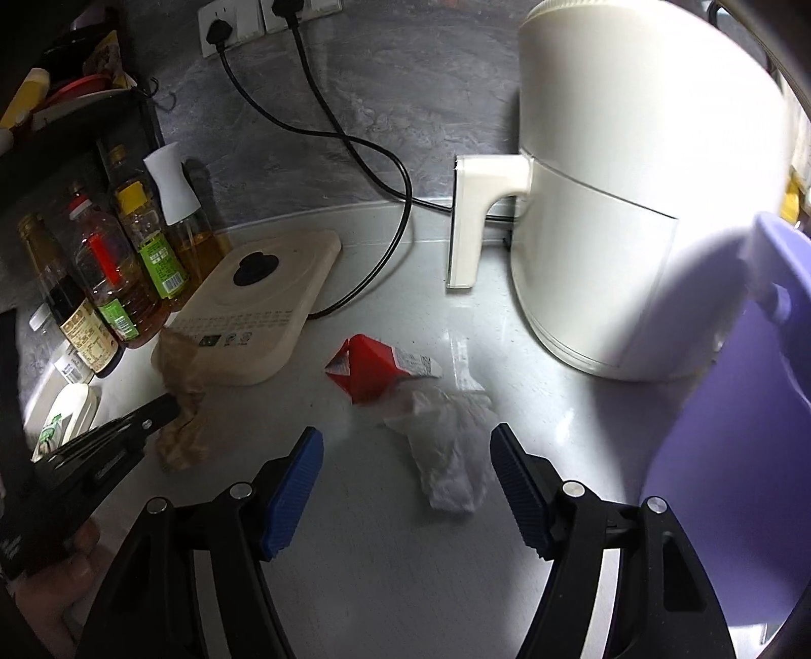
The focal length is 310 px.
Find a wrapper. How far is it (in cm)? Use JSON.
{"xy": [182, 441], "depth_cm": 17.3}
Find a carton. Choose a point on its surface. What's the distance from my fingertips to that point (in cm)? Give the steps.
Where the fingertips would meet: pixel (408, 433), depth ≈ 12.9 cm
Carton: pixel (369, 367), depth ≈ 20.1 cm
Ahead = object depth - fingertip depth = 20.1 - 12.9 = 7.2 cm
Right of the fingertips ≈ -2.4 cm
Down from the fingertips ≈ -2.4 cm
Straight-line distance = √(ahead² + right² + down²) = √(7.2² + (-2.4)² + (-2.4)²) = 8.0 cm
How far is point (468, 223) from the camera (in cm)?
21.4
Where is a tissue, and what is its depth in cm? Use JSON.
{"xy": [450, 456], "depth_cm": 16.3}
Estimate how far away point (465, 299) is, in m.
0.283
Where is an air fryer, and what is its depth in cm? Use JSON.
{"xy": [623, 202], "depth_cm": 11.4}
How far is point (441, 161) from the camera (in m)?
0.305
